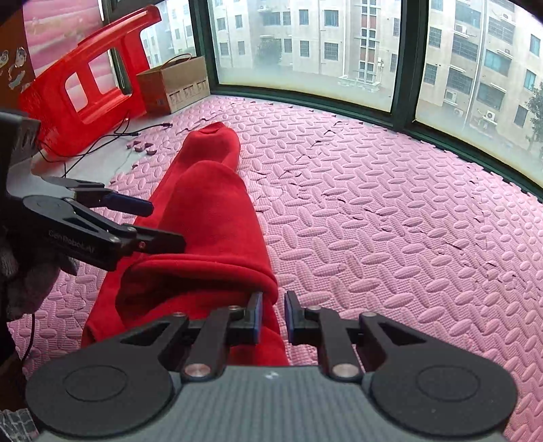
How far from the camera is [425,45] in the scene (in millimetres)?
328

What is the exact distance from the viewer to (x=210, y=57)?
644 mm

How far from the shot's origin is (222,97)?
2.121ft

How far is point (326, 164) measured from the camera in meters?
0.37

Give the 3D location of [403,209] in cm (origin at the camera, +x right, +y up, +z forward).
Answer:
(17.2, 3.3, 29.6)

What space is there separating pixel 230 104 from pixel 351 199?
0.46m

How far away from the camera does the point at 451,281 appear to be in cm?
21.9

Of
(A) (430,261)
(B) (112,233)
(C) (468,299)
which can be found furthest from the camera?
(A) (430,261)

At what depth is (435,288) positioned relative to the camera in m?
0.21

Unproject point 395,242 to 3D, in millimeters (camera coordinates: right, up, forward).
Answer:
(141, -9, 261)

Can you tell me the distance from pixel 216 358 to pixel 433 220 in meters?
0.32

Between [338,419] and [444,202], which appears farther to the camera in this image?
[444,202]

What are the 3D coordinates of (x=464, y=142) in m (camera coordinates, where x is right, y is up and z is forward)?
(0.433, 0.208, 0.414)

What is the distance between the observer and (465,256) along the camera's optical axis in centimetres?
24.0

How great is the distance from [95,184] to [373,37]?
1.918ft

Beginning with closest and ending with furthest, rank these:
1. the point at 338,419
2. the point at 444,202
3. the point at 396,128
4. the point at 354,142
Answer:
the point at 338,419 < the point at 444,202 < the point at 354,142 < the point at 396,128

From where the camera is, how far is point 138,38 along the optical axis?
1.699 feet

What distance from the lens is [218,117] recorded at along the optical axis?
0.53 metres

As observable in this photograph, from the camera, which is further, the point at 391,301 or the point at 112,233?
the point at 391,301

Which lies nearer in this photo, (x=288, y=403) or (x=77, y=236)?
(x=288, y=403)

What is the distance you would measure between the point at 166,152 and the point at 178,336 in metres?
0.45

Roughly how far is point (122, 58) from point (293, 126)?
0.60 meters

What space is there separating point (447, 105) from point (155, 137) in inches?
25.77
